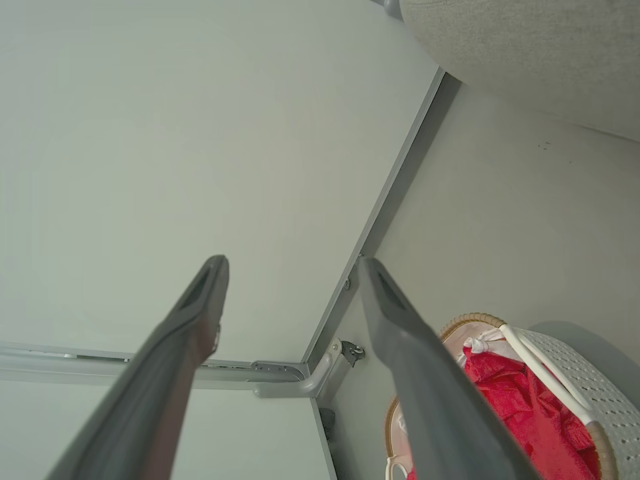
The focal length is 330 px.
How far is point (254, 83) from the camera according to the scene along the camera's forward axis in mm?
612

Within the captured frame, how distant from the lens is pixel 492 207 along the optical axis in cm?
60.7

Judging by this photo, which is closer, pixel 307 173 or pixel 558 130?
pixel 558 130

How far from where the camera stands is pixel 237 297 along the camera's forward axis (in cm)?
86.0

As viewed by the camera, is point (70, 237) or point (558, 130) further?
point (70, 237)

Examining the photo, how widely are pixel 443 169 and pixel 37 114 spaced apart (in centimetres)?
80.8

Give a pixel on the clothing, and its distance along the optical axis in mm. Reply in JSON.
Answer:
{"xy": [523, 407], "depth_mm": 377}

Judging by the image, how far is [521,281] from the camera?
0.537 meters

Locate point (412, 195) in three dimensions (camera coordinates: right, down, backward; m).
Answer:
(0.218, -0.107, -0.813)

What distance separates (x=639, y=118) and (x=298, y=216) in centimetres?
60.4

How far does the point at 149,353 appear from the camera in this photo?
0.070 meters

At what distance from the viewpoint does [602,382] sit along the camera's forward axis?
355 mm

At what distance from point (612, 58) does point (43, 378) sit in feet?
3.494

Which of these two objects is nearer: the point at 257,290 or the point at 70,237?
the point at 70,237

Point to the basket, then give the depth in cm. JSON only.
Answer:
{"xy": [602, 393], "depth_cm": 33.2}

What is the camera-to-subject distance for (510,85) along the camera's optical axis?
32.0 cm

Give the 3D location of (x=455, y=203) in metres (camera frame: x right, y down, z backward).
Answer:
(0.267, -0.073, -0.685)

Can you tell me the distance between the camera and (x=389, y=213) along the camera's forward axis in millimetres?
882

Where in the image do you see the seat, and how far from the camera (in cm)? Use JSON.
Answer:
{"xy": [576, 60], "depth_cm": 22.0}

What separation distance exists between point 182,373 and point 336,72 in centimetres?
67.2
